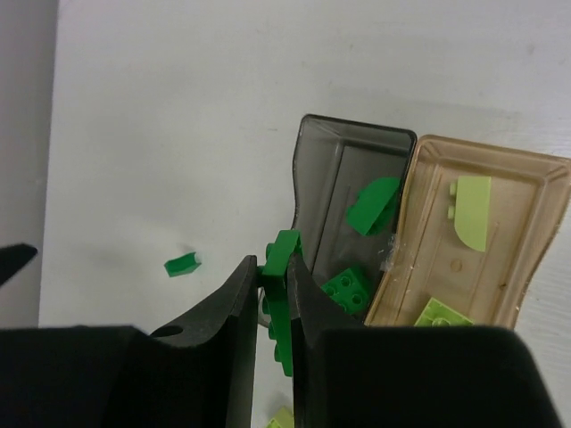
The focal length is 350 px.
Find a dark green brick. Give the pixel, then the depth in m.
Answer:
(281,263), 0.138 m

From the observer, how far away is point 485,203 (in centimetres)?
21.8

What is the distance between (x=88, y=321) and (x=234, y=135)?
346 mm

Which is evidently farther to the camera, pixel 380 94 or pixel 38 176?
pixel 38 176

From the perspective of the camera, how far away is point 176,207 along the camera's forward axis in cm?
39.9

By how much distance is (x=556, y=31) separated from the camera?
0.23 metres

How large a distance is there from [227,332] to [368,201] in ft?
0.65

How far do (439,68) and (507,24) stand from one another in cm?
4.8

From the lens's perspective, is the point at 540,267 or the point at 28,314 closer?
the point at 540,267

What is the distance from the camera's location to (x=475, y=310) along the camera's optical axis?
0.25m

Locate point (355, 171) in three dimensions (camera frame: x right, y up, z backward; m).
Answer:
(0.057, 0.037, -0.293)

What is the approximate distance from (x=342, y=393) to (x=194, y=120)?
385 mm

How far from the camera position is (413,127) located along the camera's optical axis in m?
0.27

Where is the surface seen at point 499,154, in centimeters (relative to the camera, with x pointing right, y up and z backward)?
(11.6, 3.4, -19.1)

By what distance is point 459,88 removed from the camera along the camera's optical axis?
254mm

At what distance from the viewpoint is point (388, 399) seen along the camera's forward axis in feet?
0.10

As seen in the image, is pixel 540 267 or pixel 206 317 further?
pixel 540 267

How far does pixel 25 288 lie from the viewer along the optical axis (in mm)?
602
